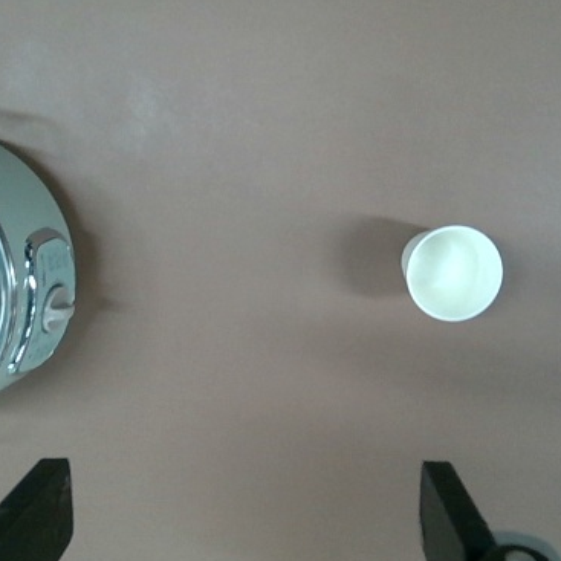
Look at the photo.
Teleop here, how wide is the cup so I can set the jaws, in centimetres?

7.7 cm

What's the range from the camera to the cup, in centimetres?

48.2 cm

